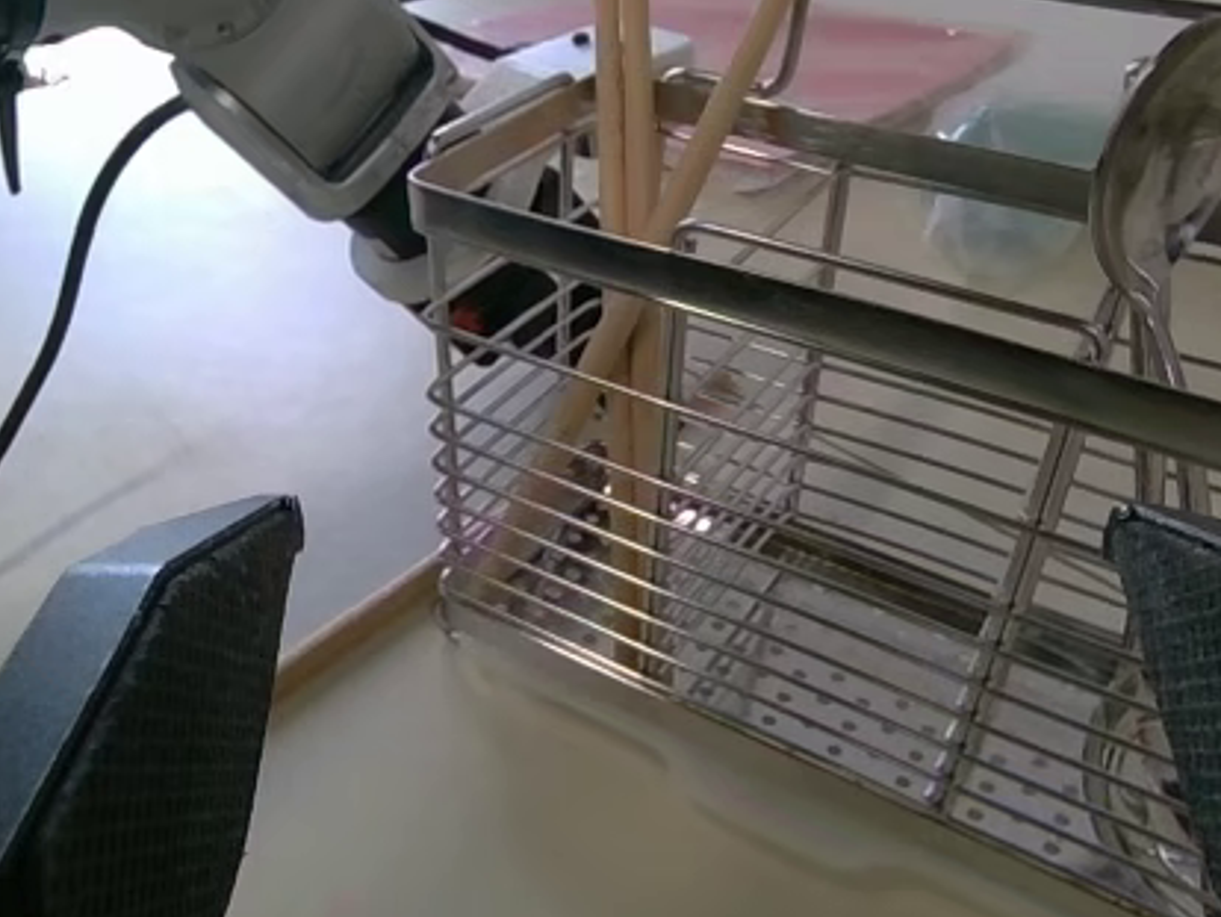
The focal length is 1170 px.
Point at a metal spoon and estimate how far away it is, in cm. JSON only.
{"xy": [1175, 148], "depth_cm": 21.4}
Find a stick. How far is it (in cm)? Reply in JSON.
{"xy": [611, 334], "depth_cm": 29.2}
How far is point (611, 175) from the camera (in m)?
0.28
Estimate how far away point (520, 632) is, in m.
0.32
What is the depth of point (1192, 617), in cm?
8.9
